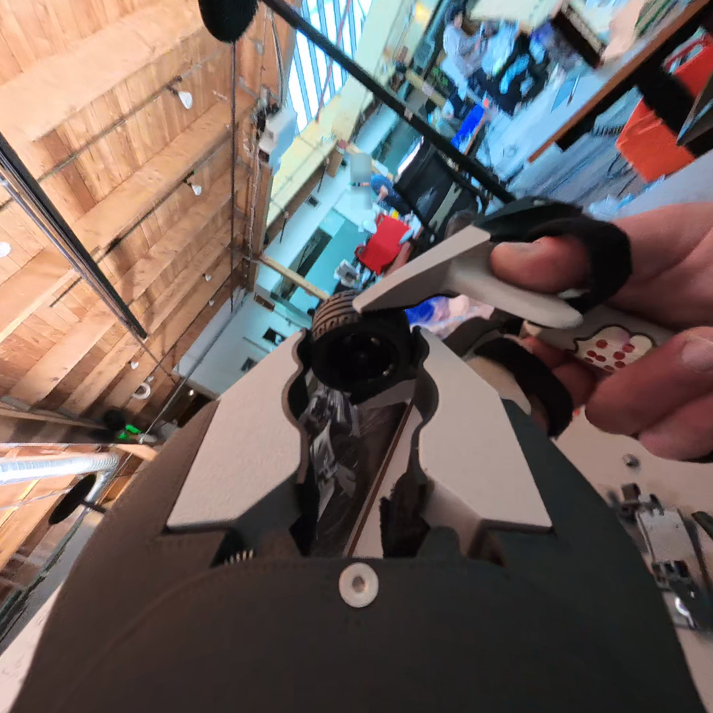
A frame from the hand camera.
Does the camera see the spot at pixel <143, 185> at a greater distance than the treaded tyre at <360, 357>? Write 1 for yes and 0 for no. 1
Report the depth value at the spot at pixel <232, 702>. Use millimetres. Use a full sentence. The depth of the spot at pixel <232, 702> is 38 mm.
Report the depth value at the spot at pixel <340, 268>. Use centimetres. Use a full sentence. Measured from the camera, the spot at pixel <340, 268> is 439.8 cm away.
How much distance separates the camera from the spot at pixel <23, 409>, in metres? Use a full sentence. The z-distance from the camera to the spot at pixel <23, 409> is 3.642 m.
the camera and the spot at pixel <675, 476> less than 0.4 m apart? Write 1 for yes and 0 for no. 1
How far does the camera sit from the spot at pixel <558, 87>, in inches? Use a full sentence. The spot at pixel <558, 87> lies at roughly 59.3 in from the camera.
